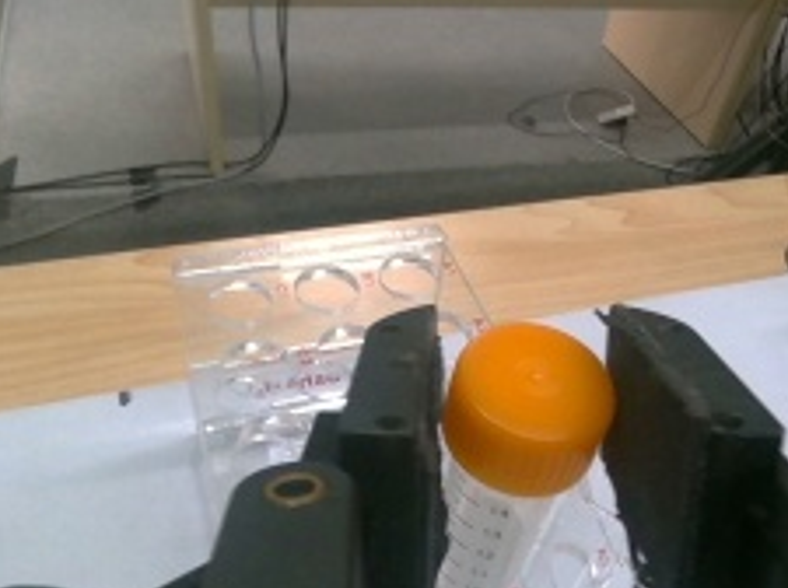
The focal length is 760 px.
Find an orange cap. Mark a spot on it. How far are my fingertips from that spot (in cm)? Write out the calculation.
Where the fingertips would meet: pixel (508, 411), depth ≈ 11.4 cm
Orange cap: pixel (530, 404), depth ≈ 9.7 cm
Forward = object depth - fingertip depth = 9.7 - 11.4 = -1.7 cm
Right of the fingertips ≈ 0.1 cm
Down from the fingertips ≈ -0.2 cm
Straight-line distance = sqrt(forward^2 + right^2 + down^2) = sqrt((-1.7)^2 + 0.1^2 + (-0.2)^2) = 1.7 cm
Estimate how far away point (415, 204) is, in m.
1.533
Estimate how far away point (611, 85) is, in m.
2.019
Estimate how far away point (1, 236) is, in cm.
132.4
